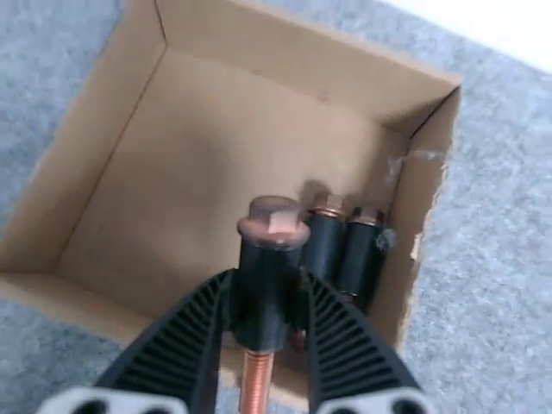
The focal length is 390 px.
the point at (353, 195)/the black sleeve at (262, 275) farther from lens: The point at (353, 195).
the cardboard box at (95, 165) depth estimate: 190 mm.
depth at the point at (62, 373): 181 mm.
